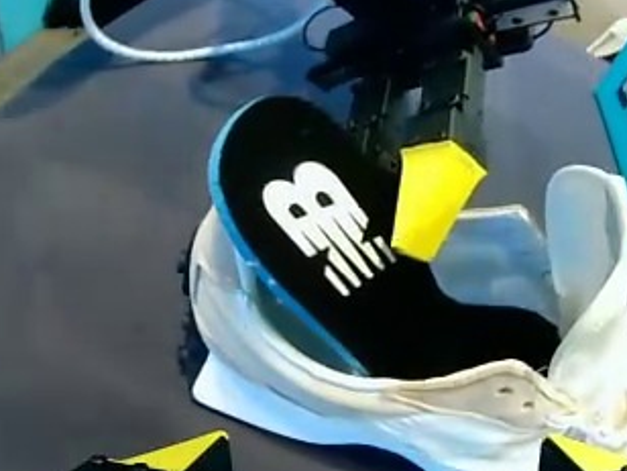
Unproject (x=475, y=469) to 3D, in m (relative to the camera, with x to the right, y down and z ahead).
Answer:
(0.065, 0.097, 0.150)

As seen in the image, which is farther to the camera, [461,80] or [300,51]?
[300,51]

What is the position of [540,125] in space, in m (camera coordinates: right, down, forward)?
(0.251, -0.133, 0.429)

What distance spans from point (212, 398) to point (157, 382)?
0.107 feet

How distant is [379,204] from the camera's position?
5.72 inches

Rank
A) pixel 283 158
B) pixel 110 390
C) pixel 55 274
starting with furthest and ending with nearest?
pixel 55 274, pixel 110 390, pixel 283 158

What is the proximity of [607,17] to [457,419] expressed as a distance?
2.018 metres

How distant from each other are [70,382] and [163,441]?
6.5 centimetres

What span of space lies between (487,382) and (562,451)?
4.2 centimetres

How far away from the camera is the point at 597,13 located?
1.396 metres

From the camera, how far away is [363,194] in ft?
0.464

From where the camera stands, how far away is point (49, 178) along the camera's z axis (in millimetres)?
286

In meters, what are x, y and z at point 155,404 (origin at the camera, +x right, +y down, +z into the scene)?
(-0.086, 0.085, 0.202)

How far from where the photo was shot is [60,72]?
374mm

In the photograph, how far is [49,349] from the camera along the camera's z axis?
0.210 metres

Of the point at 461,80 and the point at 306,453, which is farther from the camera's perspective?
the point at 306,453

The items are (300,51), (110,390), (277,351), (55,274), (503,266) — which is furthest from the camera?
(300,51)

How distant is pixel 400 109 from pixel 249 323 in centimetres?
10.5

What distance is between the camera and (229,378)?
20.4 cm

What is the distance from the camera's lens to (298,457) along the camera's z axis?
0.637ft

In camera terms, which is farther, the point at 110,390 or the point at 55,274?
the point at 55,274

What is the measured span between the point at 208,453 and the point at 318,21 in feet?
1.688

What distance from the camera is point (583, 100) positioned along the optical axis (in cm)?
50.8
